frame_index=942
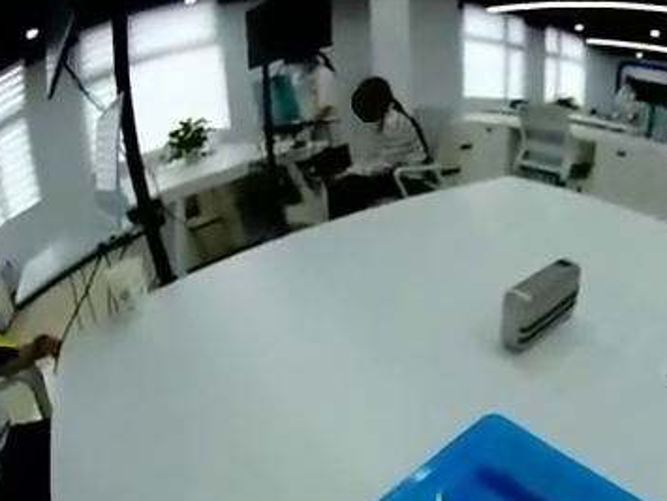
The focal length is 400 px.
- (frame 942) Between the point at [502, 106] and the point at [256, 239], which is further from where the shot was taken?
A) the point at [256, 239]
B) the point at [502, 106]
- B
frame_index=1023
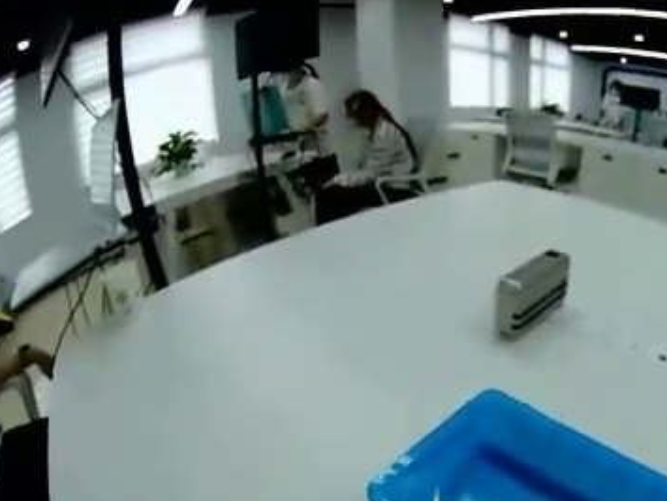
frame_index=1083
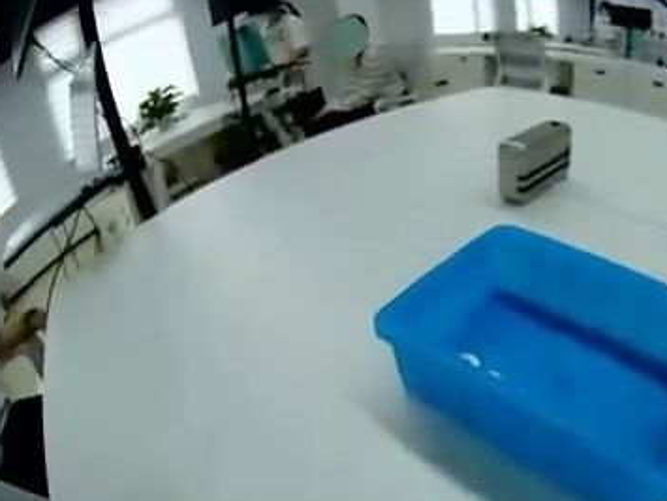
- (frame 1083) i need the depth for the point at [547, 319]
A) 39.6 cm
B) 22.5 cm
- B
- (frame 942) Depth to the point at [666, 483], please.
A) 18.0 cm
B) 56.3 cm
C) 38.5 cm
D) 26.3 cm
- A
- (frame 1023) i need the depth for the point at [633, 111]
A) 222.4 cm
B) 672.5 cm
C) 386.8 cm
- C
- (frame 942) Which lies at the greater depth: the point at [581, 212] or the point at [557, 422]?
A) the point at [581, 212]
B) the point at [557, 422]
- A
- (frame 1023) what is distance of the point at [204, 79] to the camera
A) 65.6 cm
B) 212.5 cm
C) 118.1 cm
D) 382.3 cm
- D
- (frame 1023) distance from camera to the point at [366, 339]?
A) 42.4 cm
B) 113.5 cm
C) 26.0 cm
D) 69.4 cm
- A
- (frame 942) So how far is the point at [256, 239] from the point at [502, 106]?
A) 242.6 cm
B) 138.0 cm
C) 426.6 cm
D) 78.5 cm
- C
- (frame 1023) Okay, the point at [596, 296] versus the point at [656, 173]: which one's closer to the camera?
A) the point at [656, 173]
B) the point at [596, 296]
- B
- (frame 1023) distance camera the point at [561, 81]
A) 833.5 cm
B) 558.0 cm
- B
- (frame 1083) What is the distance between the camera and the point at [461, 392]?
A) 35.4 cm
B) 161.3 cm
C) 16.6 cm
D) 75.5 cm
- C
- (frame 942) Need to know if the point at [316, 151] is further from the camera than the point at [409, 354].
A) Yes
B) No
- A
